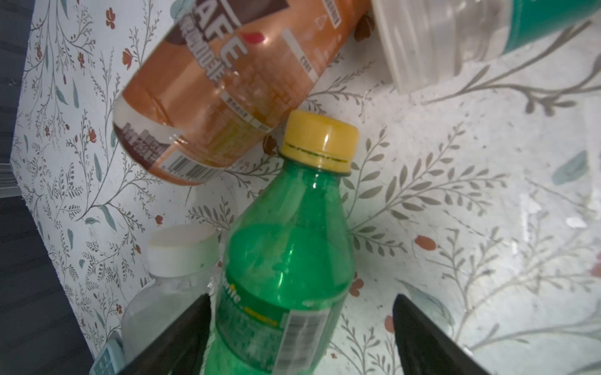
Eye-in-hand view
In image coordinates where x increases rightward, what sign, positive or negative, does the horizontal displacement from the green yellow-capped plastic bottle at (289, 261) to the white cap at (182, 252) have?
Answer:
negative
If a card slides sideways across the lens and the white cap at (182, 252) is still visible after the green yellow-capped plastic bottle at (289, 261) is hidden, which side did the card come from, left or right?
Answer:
right
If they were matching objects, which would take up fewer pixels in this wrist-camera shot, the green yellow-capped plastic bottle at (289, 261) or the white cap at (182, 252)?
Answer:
the white cap
